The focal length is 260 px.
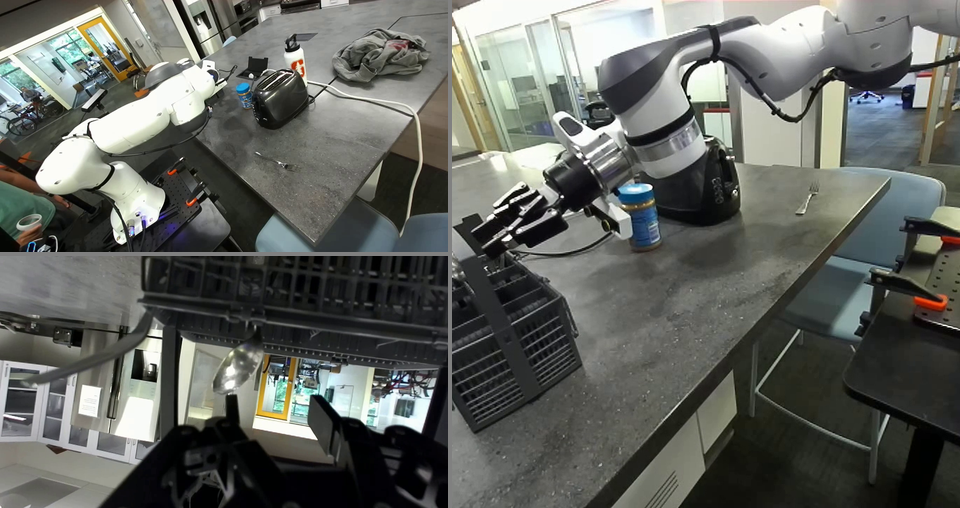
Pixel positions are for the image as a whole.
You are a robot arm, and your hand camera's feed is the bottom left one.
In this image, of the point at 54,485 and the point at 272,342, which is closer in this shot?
the point at 272,342

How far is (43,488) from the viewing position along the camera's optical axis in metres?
3.179

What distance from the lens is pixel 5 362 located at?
9.948 ft

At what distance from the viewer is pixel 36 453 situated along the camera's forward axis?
3.643 meters

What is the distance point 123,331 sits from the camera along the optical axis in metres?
2.624

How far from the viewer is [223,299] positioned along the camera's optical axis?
0.133m

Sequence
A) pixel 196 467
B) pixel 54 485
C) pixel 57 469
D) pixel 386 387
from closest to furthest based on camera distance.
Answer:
pixel 196 467
pixel 54 485
pixel 57 469
pixel 386 387

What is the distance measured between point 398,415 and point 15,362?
7.317 meters

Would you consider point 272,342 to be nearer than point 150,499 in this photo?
No

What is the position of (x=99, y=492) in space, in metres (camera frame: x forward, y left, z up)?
(3.264, 1.614, -1.408)

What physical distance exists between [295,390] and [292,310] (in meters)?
6.584

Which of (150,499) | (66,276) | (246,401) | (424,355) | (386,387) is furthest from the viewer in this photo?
(386,387)

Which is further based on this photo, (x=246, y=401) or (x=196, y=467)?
(x=246, y=401)

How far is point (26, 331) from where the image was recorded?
3.376 m

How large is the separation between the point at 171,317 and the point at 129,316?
0.777 meters

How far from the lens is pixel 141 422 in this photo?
2569 mm

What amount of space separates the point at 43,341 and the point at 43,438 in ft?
4.581

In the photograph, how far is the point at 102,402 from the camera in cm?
265.2

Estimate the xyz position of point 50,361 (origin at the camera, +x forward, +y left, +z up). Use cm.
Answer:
(365.9, 250.7, 29.6)

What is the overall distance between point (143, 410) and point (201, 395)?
30.00 inches

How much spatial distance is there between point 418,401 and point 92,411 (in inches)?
266.22

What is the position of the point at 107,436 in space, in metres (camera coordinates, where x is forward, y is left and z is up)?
(3.128, 1.436, -0.664)

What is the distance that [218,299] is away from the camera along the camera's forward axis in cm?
13.3
